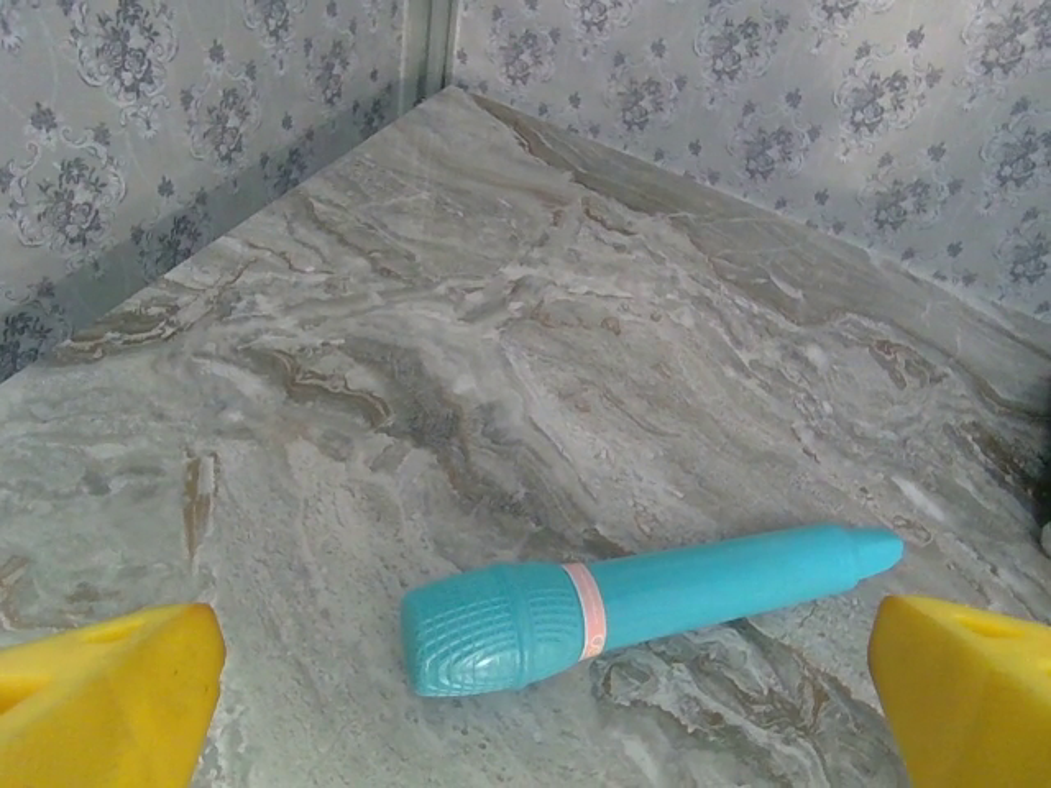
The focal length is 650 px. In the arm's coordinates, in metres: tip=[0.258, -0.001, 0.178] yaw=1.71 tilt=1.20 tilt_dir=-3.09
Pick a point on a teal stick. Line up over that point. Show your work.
Teal stick: pixel (642, 600)
Spot straight below the gripper: below the picture
Offset right in the picture ≈ 0.068 m
Offset up in the picture ≈ 0.073 m
Picture right, in the arm's axes = (cos(yaw), sin(yaw)) = (cos(1.71), sin(1.71)) = (-0.139, 0.990)
Picture up, in the arm's axes = (-sin(yaw), cos(yaw)) = (-0.990, -0.139)
Move = offset right * picture right + offset up * picture up = 0.068 * (-0.139, 0.990) + 0.073 * (-0.990, -0.139) = (-0.082, 0.057) m
Goal = tip + move = (0.258, -0.001) + (-0.082, 0.057) = (0.176, 0.056) m
Distance to move = sqrt((-0.082)^2 + 0.057^2) = 0.100 m
Lined up before the move (within 0.02 m)? 0.100 >= 0.02, so no
